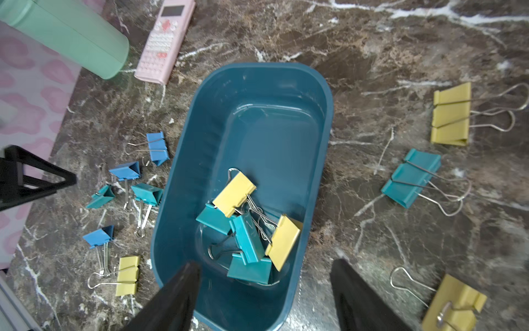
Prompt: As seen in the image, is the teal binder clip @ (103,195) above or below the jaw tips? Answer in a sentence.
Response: The teal binder clip @ (103,195) appears above the jaw tips in the image.

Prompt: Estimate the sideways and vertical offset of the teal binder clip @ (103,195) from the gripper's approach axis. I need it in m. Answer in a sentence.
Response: The in-plane displacement from the gripper axis to the teal binder clip @ (103,195) amounts to 0.296 metres to the left and 0.111 metres down.

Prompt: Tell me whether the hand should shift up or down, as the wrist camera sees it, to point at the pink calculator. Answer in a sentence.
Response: To point right at the pink calculator, the image-frame shift for the gripper is up.

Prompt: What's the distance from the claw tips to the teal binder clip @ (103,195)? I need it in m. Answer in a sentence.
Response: Right now, the teal binder clip @ (103,195) is 0.385 metres from the gripper tips.

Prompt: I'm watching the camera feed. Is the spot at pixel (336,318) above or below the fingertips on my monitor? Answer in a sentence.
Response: The spot at pixel (336,318) appears below the fingertips in the picture.

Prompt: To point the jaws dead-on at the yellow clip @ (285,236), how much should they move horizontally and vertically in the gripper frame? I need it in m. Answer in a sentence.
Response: To line the gripper up with the yellow clip @ (285,236) in its own frame, it should move 0.024 metres to the right and 0.066 metres down.

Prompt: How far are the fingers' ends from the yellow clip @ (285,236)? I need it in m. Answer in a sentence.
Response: The distance from the fingertips to the yellow clip @ (285,236) is 0.112 metres.

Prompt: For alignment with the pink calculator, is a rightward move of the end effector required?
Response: no

